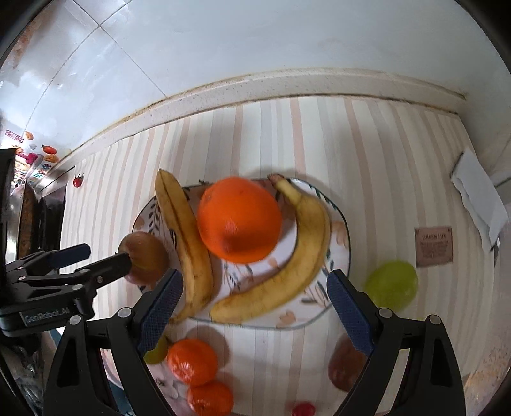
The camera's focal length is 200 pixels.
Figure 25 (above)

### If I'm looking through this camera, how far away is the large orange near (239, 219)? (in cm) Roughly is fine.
15

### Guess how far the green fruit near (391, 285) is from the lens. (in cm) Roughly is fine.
14

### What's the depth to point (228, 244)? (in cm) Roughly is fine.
15

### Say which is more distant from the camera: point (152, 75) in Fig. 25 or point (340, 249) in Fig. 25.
point (152, 75) in Fig. 25

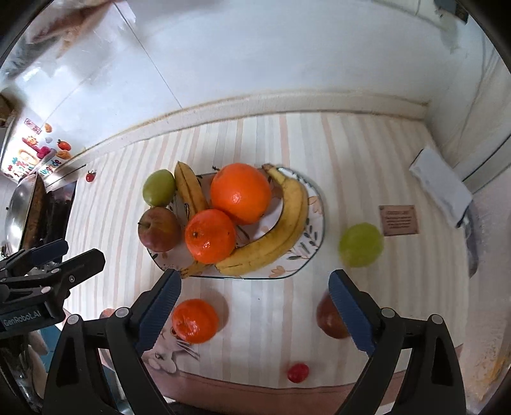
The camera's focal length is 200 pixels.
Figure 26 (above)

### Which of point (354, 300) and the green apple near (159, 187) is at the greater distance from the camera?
green apple near (159, 187)

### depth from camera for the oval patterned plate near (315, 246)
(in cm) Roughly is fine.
24

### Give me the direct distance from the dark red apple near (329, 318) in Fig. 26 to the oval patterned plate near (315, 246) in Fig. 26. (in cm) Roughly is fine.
9

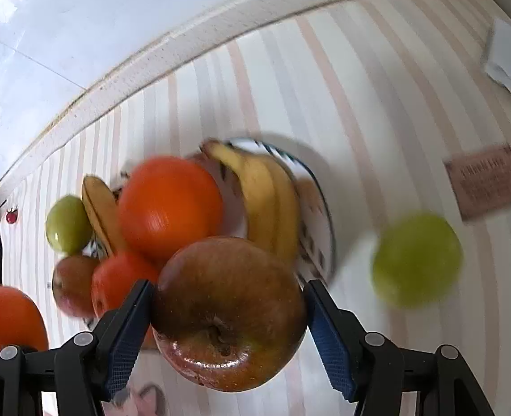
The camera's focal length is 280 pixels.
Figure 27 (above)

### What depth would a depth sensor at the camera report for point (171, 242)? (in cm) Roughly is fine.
16

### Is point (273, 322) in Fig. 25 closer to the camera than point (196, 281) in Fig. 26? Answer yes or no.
Yes

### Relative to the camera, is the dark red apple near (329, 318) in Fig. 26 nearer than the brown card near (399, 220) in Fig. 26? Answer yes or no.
Yes

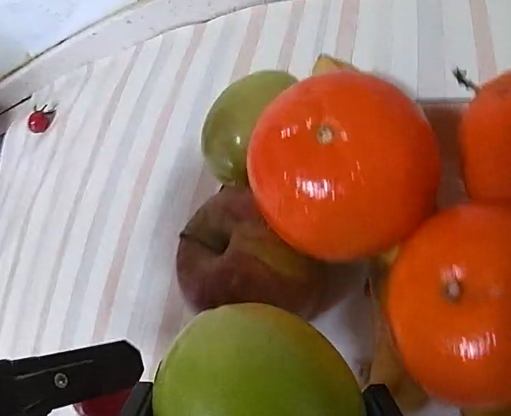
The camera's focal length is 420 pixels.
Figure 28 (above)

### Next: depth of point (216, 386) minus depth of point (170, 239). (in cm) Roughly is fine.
-19

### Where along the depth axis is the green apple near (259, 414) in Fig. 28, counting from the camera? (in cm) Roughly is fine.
8

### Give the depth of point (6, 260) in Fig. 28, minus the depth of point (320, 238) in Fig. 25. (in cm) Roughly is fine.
21

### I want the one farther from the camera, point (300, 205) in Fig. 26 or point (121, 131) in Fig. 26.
point (121, 131) in Fig. 26

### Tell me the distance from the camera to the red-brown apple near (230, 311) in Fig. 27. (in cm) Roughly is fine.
8

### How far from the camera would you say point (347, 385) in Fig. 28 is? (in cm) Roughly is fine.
9

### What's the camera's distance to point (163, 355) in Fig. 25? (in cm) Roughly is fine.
20

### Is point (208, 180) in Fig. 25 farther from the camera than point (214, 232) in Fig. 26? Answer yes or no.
Yes

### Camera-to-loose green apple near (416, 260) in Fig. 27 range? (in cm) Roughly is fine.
13

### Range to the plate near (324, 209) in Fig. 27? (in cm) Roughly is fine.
17

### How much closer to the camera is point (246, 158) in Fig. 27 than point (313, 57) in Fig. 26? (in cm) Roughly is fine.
4

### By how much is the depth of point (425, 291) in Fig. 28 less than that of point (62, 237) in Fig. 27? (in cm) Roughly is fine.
11

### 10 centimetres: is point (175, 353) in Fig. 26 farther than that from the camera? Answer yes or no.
Yes

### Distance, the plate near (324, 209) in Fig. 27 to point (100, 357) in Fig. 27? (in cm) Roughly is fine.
15

